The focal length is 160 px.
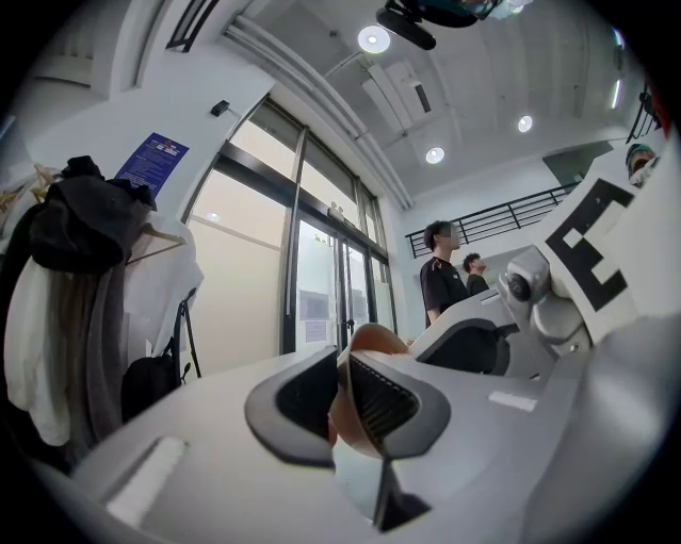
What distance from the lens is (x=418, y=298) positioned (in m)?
4.154

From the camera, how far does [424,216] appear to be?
449.5 centimetres

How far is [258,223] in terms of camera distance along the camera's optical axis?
1.386 meters

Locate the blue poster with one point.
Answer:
[152,162]

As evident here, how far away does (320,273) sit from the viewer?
1864 millimetres

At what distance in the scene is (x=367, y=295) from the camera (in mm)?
2635

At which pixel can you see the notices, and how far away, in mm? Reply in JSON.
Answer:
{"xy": [314, 310], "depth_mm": 1671}

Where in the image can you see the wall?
[172, 112]

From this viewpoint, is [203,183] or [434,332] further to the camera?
[203,183]

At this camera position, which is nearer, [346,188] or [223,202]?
[223,202]

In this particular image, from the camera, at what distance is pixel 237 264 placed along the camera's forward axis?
114.9 cm

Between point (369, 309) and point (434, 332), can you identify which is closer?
point (434, 332)

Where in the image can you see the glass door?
(357, 282)

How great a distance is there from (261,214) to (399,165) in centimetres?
472.0

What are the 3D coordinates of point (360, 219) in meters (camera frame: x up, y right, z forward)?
(1.069, 0.414, 3.166)

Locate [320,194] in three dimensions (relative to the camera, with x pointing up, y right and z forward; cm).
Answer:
(119.3, -30.8, 229.5)

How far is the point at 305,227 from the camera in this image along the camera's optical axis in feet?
6.067

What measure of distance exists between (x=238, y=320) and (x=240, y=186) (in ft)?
4.028

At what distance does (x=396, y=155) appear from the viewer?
396.0 centimetres

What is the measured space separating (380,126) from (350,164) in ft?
4.762

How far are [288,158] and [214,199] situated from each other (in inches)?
53.39
